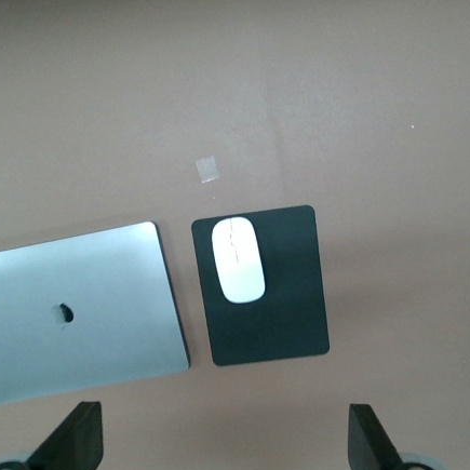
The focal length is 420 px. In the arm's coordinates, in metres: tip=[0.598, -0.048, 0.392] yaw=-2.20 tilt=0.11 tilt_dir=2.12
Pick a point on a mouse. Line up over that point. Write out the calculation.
Mouse: pixel (233, 239)
Going straight down, the gripper lands at: (258, 245)
Offset right in the picture ≈ -0.031 m
Offset up in the picture ≈ 0.008 m
Picture right, in the arm's axes = (cos(yaw), sin(yaw)) = (cos(-2.20), sin(-2.20)) = (-0.589, -0.808)
Picture up, in the arm's axes = (-sin(yaw), cos(yaw)) = (0.808, -0.589)
Move = offset right * picture right + offset up * picture up = -0.031 * (-0.589, -0.808) + 0.008 * (0.808, -0.589) = (0.025, 0.020) m
New position = tip + move = (0.598, -0.048) + (0.025, 0.020) = (0.623, -0.028) m
Length of the move = sqrt(0.025^2 + 0.020^2) = 0.032 m
Lined up before moving (within 0.02 m)? 0.032 >= 0.02, so no
